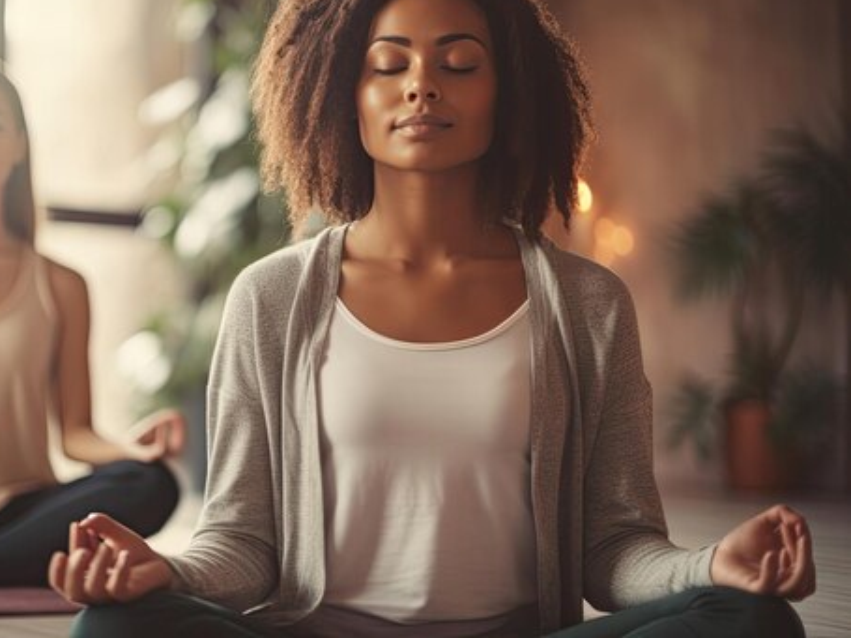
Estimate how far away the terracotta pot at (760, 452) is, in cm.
581.6
